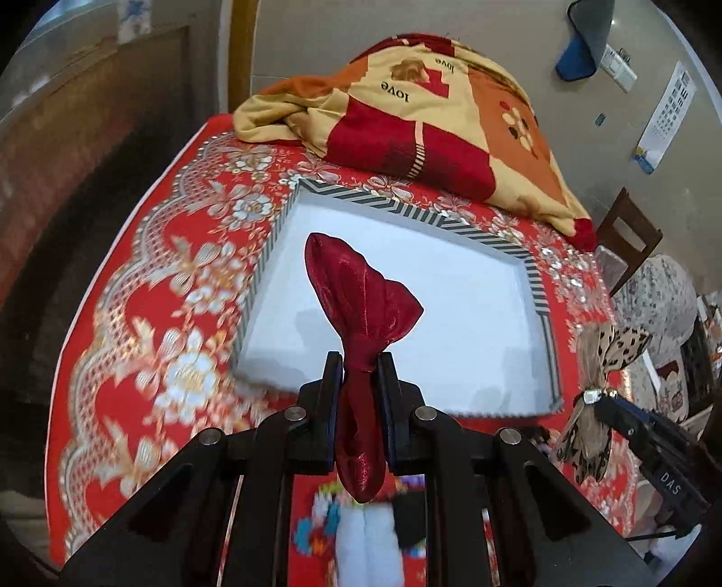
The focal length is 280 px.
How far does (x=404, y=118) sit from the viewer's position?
1.290 feet

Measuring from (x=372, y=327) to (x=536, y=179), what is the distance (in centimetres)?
53.3

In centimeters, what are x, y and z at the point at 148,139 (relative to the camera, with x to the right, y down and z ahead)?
(-38.3, -28.8, 34.1)

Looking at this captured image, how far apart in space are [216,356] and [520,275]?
0.39m

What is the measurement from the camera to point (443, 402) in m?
0.24

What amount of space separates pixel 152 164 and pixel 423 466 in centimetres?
59.7

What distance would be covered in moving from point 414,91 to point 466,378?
1.522 feet

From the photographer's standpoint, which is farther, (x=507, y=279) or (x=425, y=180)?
(x=425, y=180)

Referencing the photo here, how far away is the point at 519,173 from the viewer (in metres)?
0.42

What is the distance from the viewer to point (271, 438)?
0.215 ft

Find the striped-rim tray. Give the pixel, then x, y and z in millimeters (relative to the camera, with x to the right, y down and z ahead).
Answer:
(406,211), at (58, -100, 319)

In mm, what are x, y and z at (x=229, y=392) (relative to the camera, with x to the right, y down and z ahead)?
(-105, 79, 202)

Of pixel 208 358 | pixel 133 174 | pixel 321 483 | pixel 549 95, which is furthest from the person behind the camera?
pixel 549 95

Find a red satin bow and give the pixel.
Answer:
(356, 288)

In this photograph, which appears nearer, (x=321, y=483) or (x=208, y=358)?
(x=321, y=483)

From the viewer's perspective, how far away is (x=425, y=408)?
78 millimetres

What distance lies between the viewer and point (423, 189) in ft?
1.31

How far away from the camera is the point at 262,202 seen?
312 millimetres

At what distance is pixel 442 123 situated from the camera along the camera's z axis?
0.39m

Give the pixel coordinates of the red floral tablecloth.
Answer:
(135, 316)
